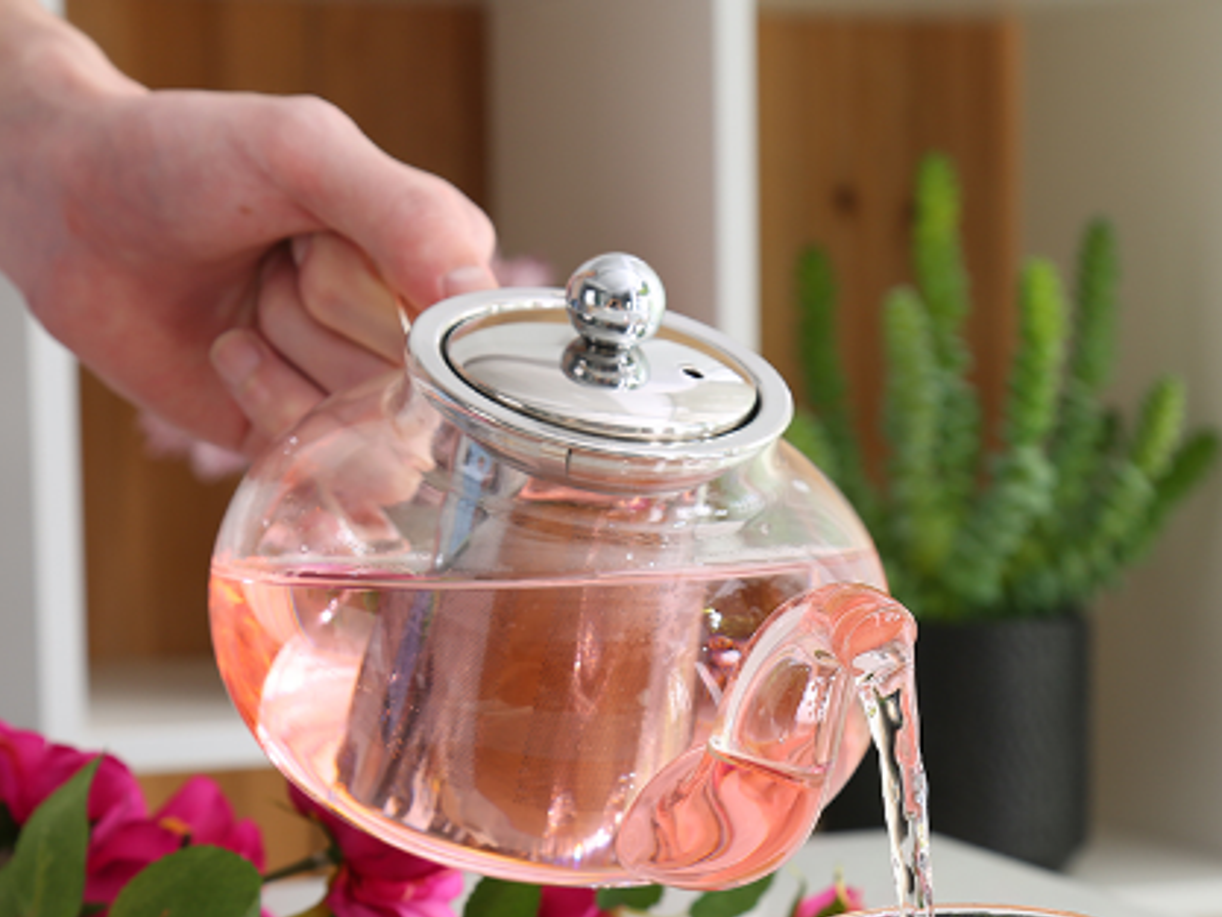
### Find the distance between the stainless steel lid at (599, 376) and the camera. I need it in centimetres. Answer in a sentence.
The z-distance from the camera to the stainless steel lid at (599, 376) is 58.1cm.

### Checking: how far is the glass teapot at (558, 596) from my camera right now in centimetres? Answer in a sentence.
The distance from the camera to the glass teapot at (558, 596) comes out to 57.1cm.

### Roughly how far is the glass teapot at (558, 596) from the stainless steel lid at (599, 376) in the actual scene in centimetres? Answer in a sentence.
The distance separating the glass teapot at (558, 596) and the stainless steel lid at (599, 376) is roughly 4.3cm.

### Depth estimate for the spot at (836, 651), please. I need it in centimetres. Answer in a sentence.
The distance between the lens and the spot at (836, 651) is 55.9cm.

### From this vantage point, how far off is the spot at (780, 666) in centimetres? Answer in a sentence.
Along the camera's viewing axis, the spot at (780, 666) is 56.2cm out.

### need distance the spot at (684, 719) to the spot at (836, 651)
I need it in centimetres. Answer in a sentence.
The distance separating the spot at (684, 719) and the spot at (836, 651) is roughly 3.4cm.

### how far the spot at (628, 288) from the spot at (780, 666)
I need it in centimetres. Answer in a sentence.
Between the spot at (628, 288) and the spot at (780, 666), the distance is 8.0cm.

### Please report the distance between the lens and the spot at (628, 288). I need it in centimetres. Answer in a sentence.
The spot at (628, 288) lies at roughly 58.7cm from the camera.

